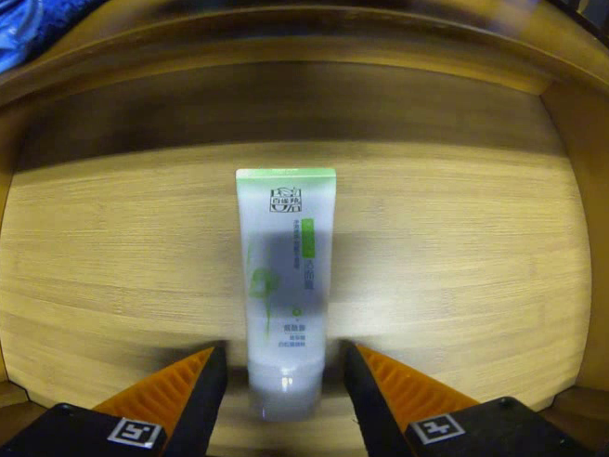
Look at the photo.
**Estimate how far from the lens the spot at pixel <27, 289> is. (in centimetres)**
15.2

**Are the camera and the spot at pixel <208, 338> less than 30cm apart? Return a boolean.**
True

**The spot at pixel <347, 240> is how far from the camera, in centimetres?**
15.8

